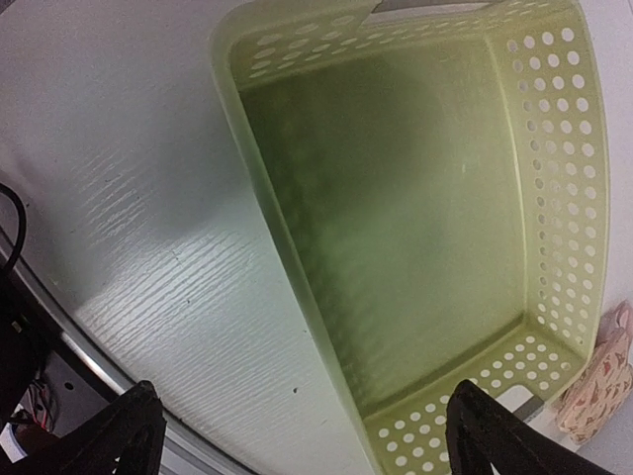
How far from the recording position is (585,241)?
18.7 cm

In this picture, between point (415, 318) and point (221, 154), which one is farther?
point (415, 318)

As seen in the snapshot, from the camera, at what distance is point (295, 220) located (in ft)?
0.641

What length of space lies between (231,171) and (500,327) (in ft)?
0.875

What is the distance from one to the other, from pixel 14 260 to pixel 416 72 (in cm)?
27.6

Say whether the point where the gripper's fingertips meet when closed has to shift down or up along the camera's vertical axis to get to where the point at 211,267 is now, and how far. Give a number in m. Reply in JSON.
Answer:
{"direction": "up", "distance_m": 0.032}

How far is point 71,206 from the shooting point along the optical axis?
160 millimetres

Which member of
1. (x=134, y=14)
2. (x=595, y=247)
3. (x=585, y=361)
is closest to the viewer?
(x=134, y=14)

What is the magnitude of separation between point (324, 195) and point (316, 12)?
0.114 meters

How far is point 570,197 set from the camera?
18.9cm

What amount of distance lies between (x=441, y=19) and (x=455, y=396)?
0.557 ft

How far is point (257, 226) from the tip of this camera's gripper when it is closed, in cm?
11.7

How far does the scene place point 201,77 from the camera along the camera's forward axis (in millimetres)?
164

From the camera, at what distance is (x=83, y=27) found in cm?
13.6

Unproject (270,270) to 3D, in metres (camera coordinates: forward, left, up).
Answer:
(0.201, 0.023, -0.023)

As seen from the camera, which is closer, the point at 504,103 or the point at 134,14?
the point at 134,14

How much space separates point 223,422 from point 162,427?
0.486 ft

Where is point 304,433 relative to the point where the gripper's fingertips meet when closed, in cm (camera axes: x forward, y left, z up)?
(15.0, 0.2, -11.2)

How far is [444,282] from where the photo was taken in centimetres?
23.8

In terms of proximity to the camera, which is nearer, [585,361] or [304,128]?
[304,128]

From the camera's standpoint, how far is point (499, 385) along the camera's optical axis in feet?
0.760

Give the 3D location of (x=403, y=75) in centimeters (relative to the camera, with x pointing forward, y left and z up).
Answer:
(19.0, -5.9, 9.8)

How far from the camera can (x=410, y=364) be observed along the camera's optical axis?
25.0cm

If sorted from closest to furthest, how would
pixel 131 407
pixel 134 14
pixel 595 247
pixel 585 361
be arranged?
pixel 131 407, pixel 134 14, pixel 595 247, pixel 585 361

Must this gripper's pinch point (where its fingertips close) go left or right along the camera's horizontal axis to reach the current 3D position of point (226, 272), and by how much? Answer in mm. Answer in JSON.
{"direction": "left", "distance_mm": 47}

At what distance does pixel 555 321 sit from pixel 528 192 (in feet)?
0.392

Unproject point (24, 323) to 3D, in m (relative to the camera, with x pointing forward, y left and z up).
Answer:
(0.143, 0.166, -0.053)
